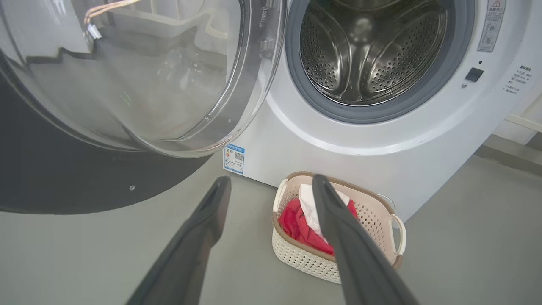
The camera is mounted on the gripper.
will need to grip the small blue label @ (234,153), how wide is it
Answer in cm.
About 7 cm.

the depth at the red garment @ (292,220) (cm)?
About 50 cm.

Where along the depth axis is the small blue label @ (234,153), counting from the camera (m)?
About 0.63 m.

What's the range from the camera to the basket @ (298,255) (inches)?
About 17 in.

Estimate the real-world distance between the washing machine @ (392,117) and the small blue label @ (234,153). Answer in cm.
About 42 cm.

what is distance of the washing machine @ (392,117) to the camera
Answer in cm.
About 45 cm.

